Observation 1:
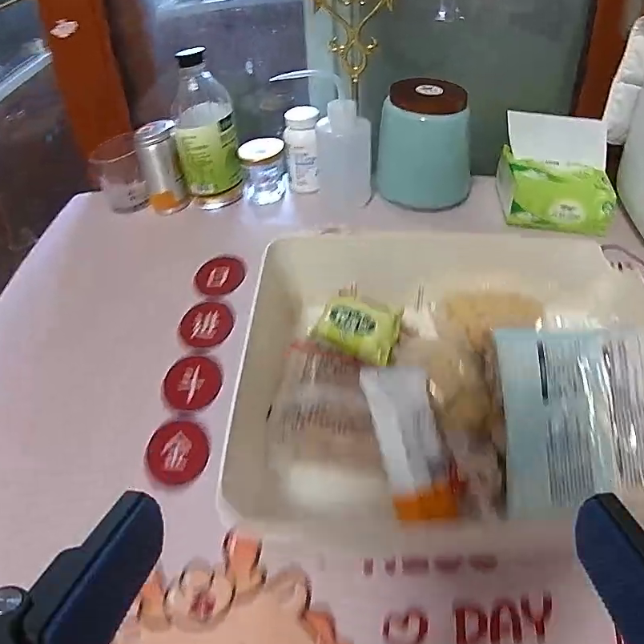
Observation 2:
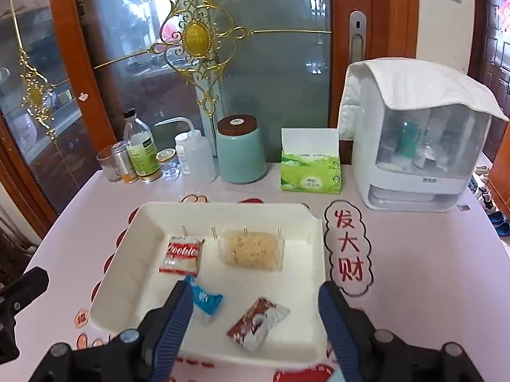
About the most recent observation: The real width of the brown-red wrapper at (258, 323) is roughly 4.4 cm.
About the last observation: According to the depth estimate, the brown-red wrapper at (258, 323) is 34.0 cm from the camera.
